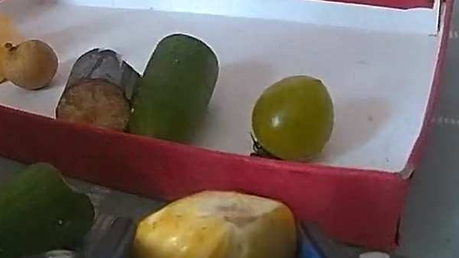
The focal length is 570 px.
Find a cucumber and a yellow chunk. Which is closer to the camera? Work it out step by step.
Cucumber: pixel (176, 89), depth: about 25.0 cm
Yellow chunk: pixel (218, 254), depth: about 11.5 cm
Depths: 11.5 < 25.0
Answer: yellow chunk
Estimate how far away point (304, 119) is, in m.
0.224
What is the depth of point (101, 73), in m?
0.254
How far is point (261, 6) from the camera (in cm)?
36.9
